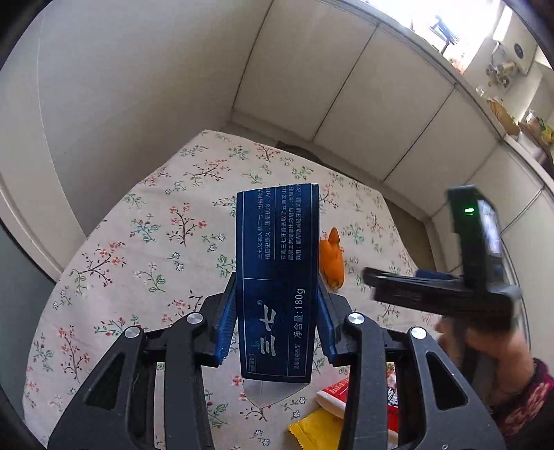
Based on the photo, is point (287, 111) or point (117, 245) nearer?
point (117, 245)

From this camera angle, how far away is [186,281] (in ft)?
0.696

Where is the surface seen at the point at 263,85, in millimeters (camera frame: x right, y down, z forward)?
(-56, -597, 760)

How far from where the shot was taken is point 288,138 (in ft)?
3.066

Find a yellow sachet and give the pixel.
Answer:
(315, 432)

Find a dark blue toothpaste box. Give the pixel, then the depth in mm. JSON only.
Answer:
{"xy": [277, 277], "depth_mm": 99}

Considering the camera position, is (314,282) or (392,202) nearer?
(314,282)

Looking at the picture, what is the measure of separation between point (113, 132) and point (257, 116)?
2.331 feet

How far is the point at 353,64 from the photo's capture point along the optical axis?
603 mm

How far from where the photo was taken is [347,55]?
58.1 centimetres

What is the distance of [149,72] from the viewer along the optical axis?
284 mm

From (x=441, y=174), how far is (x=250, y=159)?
3.218ft

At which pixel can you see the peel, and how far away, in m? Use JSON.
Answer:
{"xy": [332, 259], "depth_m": 0.278}

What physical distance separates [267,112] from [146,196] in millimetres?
775

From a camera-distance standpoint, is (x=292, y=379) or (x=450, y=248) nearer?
(x=292, y=379)

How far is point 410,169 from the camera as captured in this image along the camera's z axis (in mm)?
852

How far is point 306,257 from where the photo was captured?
98 mm

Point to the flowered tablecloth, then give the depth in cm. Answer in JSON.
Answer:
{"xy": [155, 243], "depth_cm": 22.2}

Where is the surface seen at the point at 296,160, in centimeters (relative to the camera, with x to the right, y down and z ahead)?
(3.9, -12.7, 39.8)

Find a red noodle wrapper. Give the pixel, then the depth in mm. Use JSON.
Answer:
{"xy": [342, 394], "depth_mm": 158}

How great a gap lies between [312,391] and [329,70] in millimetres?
932

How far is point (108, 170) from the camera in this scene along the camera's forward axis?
32.4cm
